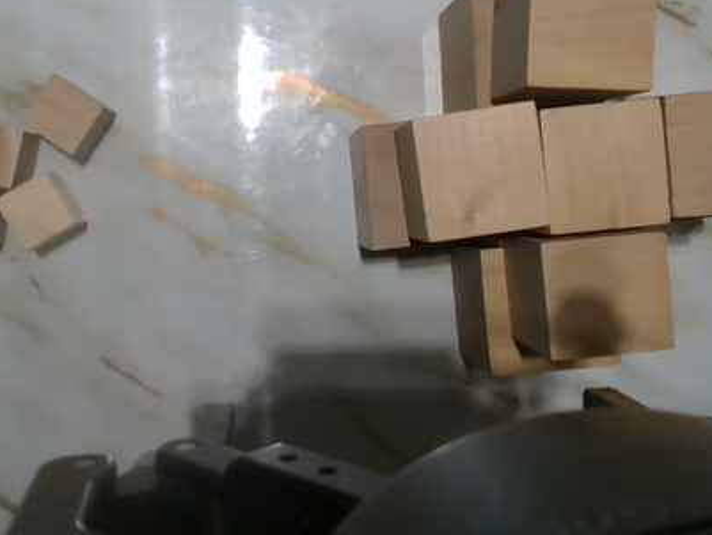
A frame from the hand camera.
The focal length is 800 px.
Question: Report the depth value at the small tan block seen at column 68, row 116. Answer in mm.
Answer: 398 mm

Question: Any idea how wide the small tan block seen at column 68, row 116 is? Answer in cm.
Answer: 3.5 cm

